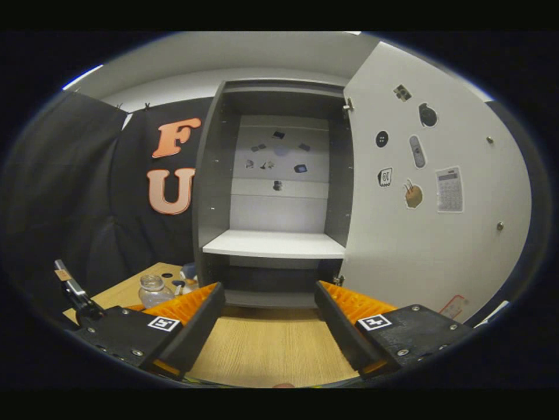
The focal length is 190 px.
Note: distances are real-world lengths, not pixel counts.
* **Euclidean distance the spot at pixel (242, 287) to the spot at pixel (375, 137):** 638 mm
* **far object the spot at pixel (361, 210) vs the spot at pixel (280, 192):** The spot at pixel (280, 192)
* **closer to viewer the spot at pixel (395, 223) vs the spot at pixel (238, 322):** The spot at pixel (395, 223)
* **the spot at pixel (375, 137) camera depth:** 323 mm
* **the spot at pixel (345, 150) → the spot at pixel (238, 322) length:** 709 mm
